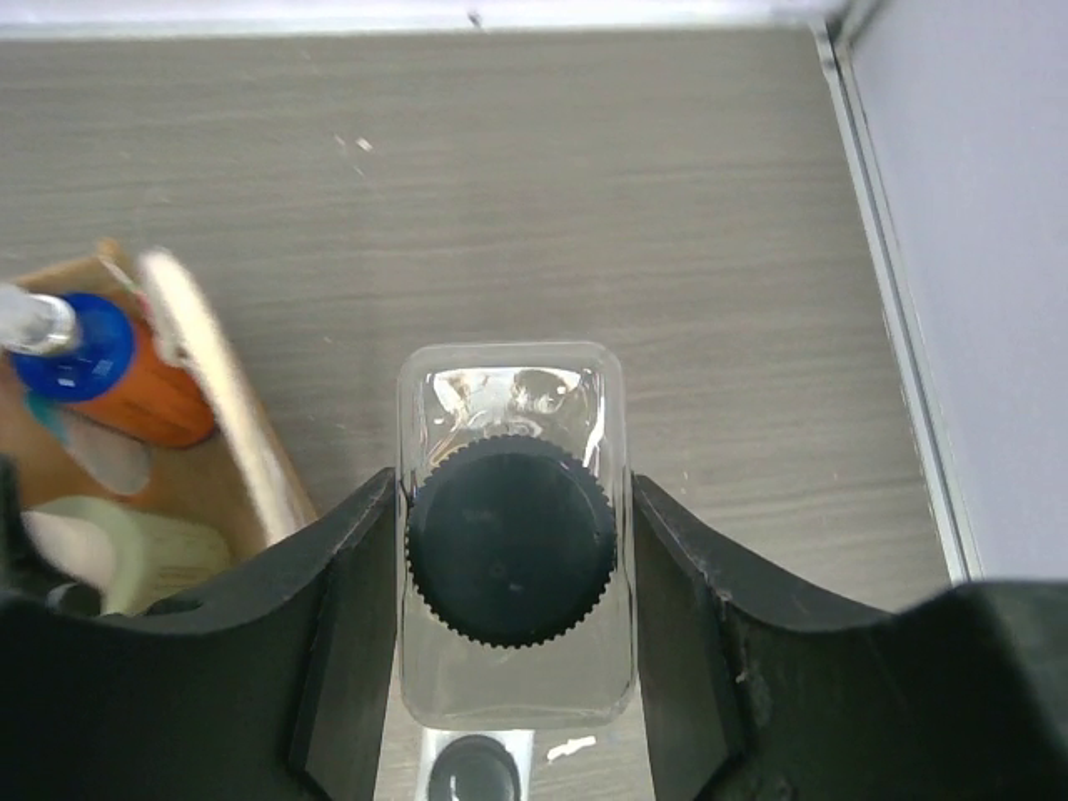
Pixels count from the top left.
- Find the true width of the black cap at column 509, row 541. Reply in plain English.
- I'd put it at 3.4 centimetres.
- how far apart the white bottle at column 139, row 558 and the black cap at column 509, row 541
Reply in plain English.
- Approximately 26.9 centimetres.
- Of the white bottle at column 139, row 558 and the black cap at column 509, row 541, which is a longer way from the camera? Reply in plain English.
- The white bottle, I'd say.
